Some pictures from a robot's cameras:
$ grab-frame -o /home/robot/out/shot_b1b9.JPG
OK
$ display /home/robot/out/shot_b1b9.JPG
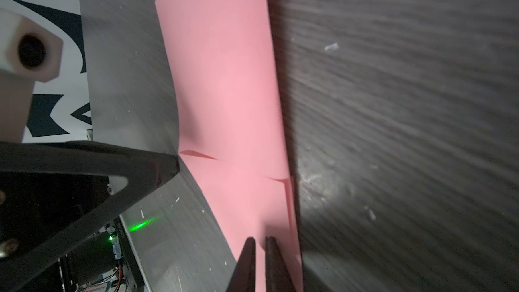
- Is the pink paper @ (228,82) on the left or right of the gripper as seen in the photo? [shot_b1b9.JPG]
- The answer is left.
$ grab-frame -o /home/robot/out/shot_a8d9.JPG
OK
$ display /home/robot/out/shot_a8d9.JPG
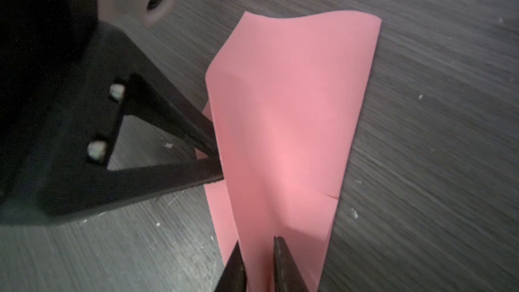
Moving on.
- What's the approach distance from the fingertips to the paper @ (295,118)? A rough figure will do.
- It's 5 cm.
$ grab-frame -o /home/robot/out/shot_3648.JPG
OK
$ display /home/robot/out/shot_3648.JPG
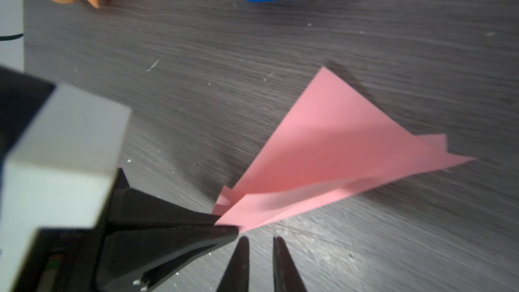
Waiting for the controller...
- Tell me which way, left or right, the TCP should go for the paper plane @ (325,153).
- Hmm, right.
